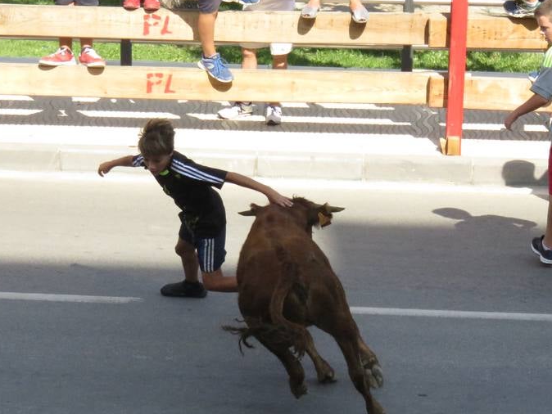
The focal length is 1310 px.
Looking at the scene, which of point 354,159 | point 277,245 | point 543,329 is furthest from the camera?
point 354,159

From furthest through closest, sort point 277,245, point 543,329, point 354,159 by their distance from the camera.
point 354,159 > point 543,329 > point 277,245

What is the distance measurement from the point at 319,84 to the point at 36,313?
170 inches

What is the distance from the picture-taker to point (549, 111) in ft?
37.2

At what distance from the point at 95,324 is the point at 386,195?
11.4 ft

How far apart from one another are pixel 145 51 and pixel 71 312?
693cm

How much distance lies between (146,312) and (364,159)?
3.54 metres

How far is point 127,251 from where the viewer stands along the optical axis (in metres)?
8.26

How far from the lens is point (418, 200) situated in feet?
32.1

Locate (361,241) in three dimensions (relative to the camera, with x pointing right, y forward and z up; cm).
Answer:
(56, 861, -23)

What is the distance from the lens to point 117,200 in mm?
9517

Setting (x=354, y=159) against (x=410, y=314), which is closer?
(x=410, y=314)

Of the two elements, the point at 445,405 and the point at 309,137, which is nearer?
the point at 445,405

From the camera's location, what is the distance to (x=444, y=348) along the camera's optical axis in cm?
672

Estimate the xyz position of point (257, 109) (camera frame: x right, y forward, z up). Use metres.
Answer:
(-0.17, 11.93, 0.90)

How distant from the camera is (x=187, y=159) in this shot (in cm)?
683

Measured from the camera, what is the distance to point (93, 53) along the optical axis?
35.6 ft

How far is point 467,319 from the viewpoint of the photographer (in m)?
7.16

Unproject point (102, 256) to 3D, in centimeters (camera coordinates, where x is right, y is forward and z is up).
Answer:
(-108, 814, -31)

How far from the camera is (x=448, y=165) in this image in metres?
10.2

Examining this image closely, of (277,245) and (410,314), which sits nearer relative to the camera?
(277,245)

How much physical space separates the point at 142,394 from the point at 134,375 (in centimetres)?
26

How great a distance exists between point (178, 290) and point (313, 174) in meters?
3.06
